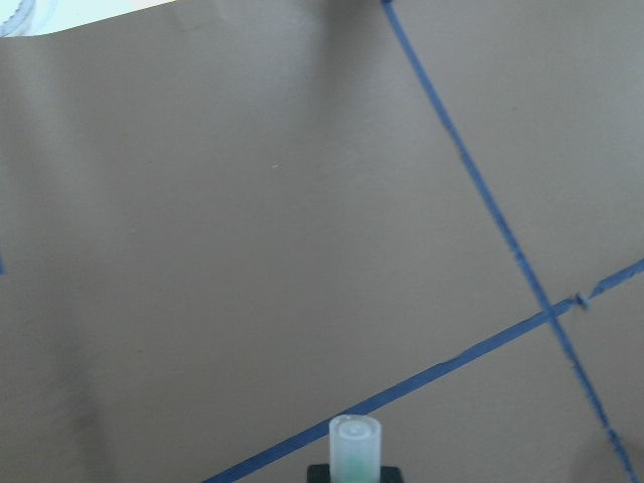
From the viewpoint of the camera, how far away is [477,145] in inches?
17.48

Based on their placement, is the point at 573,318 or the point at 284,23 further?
the point at 284,23

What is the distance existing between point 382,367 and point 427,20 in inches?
13.56

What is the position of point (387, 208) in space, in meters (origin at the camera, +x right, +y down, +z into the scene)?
(0.058, -0.031, 0.413)

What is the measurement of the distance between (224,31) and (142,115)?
0.371 ft

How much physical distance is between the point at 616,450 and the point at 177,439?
0.354 metres

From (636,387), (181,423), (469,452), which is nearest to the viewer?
(181,423)

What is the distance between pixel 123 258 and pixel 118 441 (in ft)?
0.444

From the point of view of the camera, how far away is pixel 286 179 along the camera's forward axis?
0.407m

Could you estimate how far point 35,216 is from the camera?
0.368m

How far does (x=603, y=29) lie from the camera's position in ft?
1.659

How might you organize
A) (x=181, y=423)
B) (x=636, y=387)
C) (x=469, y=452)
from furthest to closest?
(x=636, y=387) → (x=469, y=452) → (x=181, y=423)

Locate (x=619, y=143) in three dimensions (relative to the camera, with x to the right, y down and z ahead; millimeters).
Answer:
(299, -101, 469)

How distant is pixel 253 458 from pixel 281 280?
13.5 centimetres

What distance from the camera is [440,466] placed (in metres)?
0.363

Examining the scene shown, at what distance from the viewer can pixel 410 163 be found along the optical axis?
1.405ft

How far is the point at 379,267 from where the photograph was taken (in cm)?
39.8

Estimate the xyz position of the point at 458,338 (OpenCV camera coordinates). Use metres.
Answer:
(0.114, 0.079, 0.392)

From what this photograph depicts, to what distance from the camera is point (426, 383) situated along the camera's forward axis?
378 millimetres

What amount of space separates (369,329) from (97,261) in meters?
0.223

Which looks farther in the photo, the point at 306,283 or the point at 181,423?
the point at 306,283

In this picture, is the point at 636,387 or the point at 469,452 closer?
the point at 469,452

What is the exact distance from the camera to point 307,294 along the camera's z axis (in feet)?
1.257
